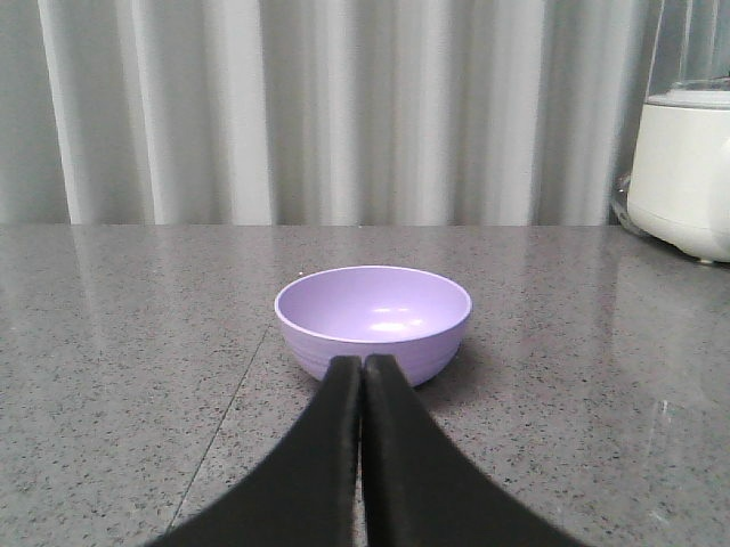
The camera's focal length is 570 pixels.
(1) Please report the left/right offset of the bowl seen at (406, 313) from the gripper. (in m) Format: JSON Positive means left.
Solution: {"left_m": -0.036}
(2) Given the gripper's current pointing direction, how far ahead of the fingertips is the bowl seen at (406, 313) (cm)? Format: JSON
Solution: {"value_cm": 28.8}
